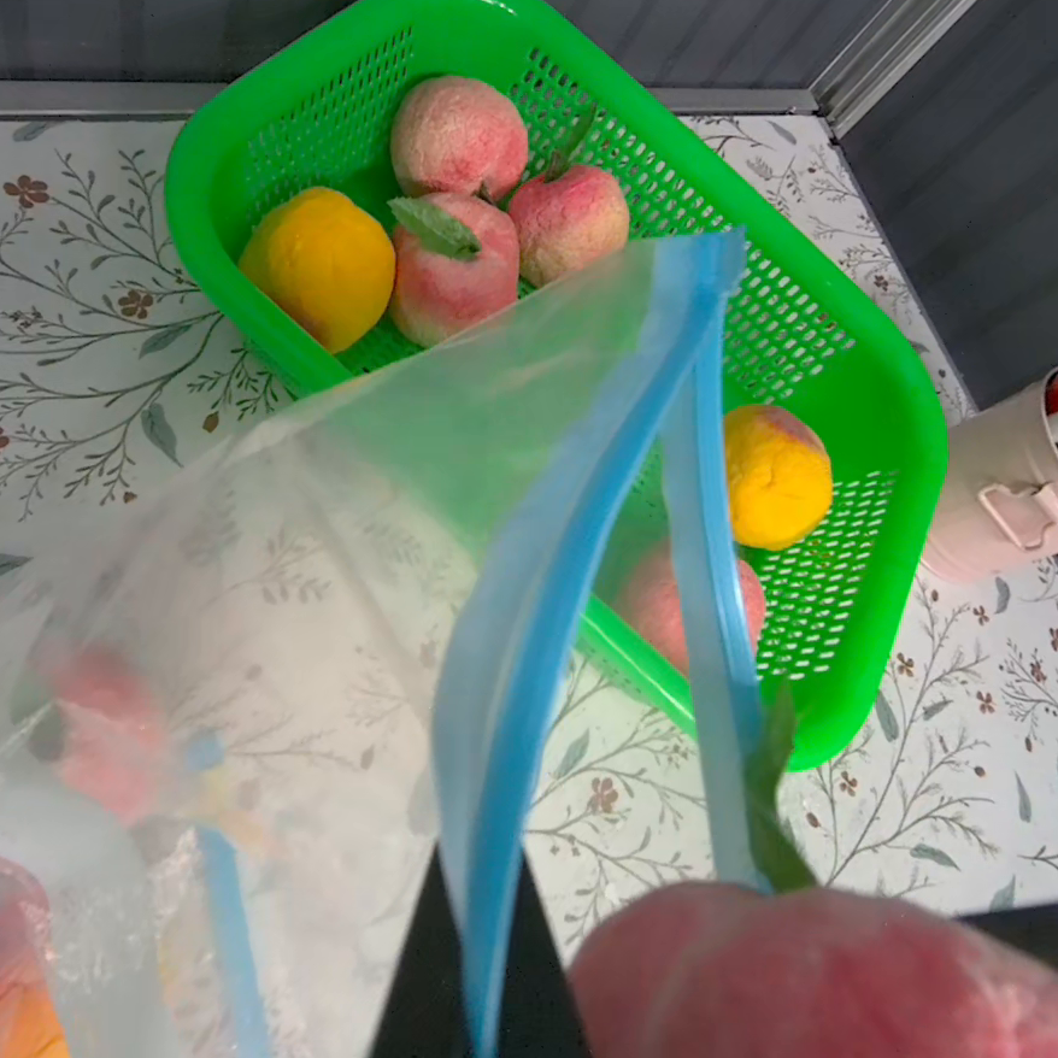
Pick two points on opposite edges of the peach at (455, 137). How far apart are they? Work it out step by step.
True size ≈ 7.2 cm
Edge pixels: (392, 132), (527, 143)
Apparent size = sqrt((527 - 392)^2 + (143 - 132)^2) = 135 px
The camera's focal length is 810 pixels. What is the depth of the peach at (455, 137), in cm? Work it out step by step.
Distance = focal length * true size / apparent size = 810 * 7.2 / 135 = 43.2 cm
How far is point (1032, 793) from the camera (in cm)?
48.8
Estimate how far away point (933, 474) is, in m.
0.422
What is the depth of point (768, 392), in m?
0.506
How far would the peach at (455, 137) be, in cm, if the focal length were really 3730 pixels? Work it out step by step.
Distance = focal length * true size / apparent size = 3730 * 7.2 / 135 = 198.9 cm
